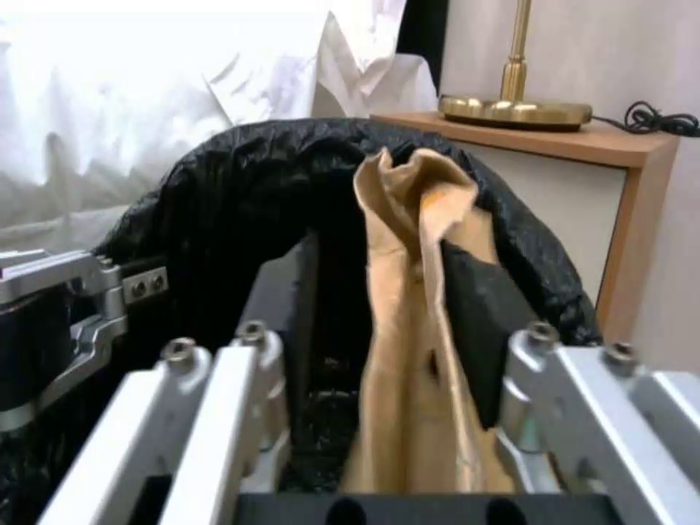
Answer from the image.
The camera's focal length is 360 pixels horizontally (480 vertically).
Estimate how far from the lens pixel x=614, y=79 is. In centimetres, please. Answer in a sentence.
In this image, the depth of pixel x=614, y=79 is roughly 68 centimetres.

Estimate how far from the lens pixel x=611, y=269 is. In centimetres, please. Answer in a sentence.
In this image, the depth of pixel x=611, y=269 is roughly 40 centimetres.

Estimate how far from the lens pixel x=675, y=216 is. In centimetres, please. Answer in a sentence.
In this image, the depth of pixel x=675, y=216 is roughly 65 centimetres.

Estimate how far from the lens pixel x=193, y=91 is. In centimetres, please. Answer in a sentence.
In this image, the depth of pixel x=193, y=91 is roughly 44 centimetres.

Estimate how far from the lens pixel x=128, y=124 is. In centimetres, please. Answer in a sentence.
In this image, the depth of pixel x=128, y=124 is roughly 39 centimetres.

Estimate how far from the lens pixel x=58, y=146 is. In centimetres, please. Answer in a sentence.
In this image, the depth of pixel x=58, y=146 is roughly 35 centimetres.

